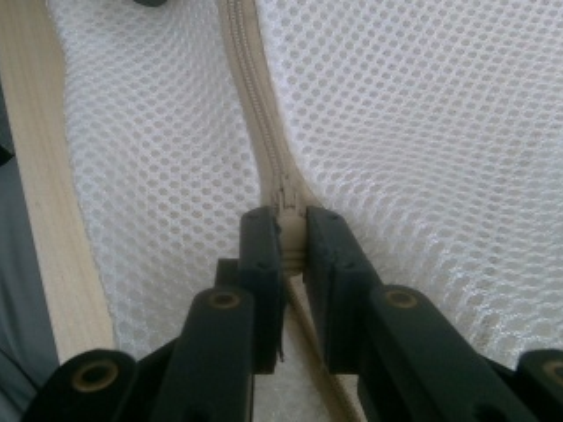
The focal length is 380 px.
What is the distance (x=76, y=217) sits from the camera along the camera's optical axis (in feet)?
0.459

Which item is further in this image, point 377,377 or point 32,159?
point 32,159

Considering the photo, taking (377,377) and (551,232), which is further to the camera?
(551,232)

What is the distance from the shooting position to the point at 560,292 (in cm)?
12.1

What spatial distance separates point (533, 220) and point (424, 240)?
0.037 m

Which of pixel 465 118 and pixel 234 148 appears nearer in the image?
pixel 234 148

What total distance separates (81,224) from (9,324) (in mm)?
106

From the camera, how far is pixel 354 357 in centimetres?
7.4

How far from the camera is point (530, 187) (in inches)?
5.33

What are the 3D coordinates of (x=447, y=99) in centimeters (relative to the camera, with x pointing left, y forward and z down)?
(-6.0, 14.4, -4.1)

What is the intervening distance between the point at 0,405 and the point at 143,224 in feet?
0.459

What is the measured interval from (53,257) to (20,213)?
0.095 metres

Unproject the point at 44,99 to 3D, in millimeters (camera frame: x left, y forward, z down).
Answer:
(97, 149, -46)

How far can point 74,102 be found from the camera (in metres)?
0.134

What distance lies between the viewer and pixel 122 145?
0.424 feet

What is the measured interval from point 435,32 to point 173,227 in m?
0.122

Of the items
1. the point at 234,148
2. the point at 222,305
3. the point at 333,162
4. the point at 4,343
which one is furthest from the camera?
the point at 4,343

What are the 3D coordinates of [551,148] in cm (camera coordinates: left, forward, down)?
(-9.3, 13.8, -2.2)

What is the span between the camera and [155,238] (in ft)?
0.383

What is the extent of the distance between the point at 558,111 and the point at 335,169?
0.082 meters

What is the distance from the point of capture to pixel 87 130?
0.131 metres

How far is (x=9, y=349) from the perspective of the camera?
19.3cm

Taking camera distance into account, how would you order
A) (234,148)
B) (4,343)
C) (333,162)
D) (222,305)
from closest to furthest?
1. (222,305)
2. (234,148)
3. (333,162)
4. (4,343)
